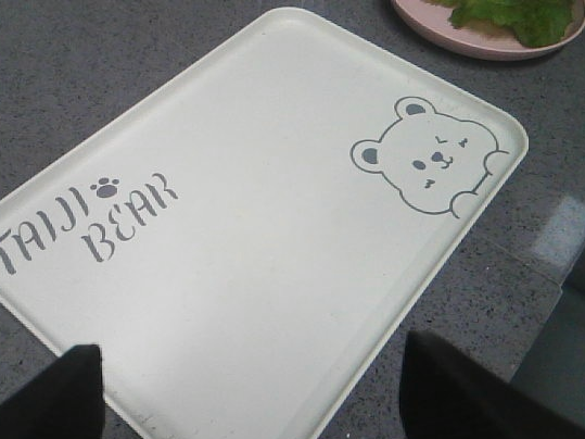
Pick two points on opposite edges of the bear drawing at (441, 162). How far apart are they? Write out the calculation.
Real size: about 8.8 cm
Endpoints: (391, 124), (477, 189)
Apparent size = sqrt((477 - 391)^2 + (189 - 124)^2) = 108 px
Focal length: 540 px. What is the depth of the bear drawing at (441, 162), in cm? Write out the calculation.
Distance from the camera = focal length * real size / apparent size = 540 * 8.8 / 108 = 44.0 cm
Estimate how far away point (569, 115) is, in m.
0.471
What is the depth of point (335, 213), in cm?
40.1
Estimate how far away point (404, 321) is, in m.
0.357
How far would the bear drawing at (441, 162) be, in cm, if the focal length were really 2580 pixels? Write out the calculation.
Distance from the camera = focal length * real size / apparent size = 2580 * 8.8 / 108 = 210.2 cm
